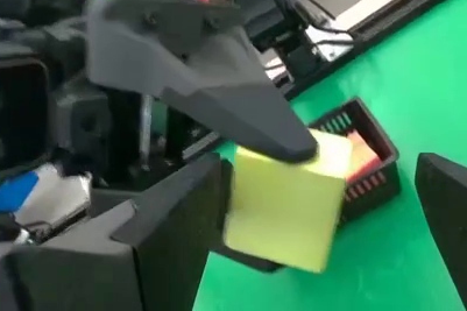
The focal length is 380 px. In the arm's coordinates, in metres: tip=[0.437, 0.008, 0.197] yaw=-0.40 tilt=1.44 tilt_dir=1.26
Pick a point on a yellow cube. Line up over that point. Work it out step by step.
Yellow cube: at (287, 197)
Spot straight below the gripper: (319, 168)
Error right in the image ~ -0.007 m
Error up in the image ~ -0.013 m
Image right, in the arm's axes = (cos(yaw), sin(yaw)) = (cos(-0.40), sin(-0.40)) = (0.921, -0.389)
Image up, in the arm's axes = (-sin(yaw), cos(yaw)) = (0.389, 0.921)
Move = error right * image right + error up * image up = -0.007 * (0.921, -0.389) + (-0.013) * (0.389, 0.921) = (-0.012, -0.009) m
Target = tip + move = (0.437, 0.008) + (-0.012, -0.009) = (0.425, -0.001) m
Length of the move = sqrt((-0.012)**2 + (-0.009)**2) = 0.015 m
Already lined up (within 0.02 m)? 0.015 < 0.02, so yes
